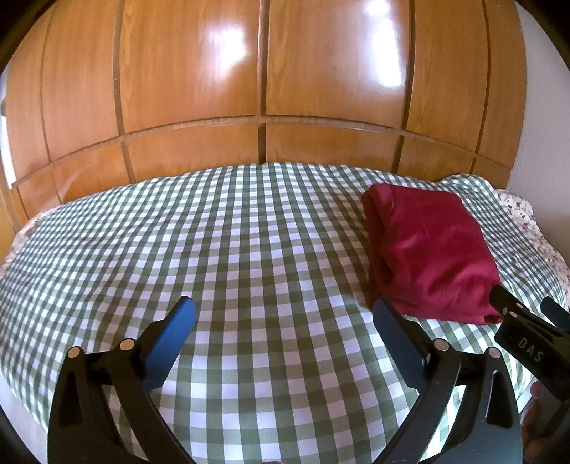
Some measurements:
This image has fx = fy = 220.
What distance separates the surface at column 172, row 237 from the camera, in cm? Answer in a sentence.
Answer:
It's roughly 32.3 cm from the lens.
Compute the depth of the surface at column 398, row 87 in camera coordinates. I need it in cm. Answer in a sentence.
Answer:
The depth is 44.2 cm.
What's the range from the camera to the surface at column 306, row 320, in cm? Tell me briefly.
Answer:
Maybe 21.6 cm.
